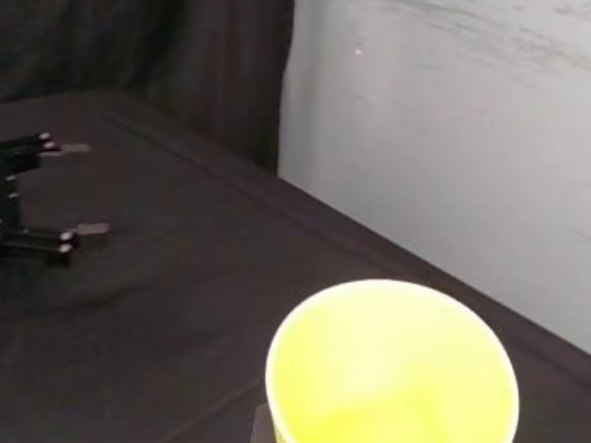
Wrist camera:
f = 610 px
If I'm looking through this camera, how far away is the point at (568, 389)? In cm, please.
42 cm
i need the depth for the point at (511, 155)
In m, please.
0.75 m
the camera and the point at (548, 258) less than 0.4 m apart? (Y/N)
N
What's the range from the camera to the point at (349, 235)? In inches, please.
23 in
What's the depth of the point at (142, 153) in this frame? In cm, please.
72 cm
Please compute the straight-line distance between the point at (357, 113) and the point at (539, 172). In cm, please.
31 cm
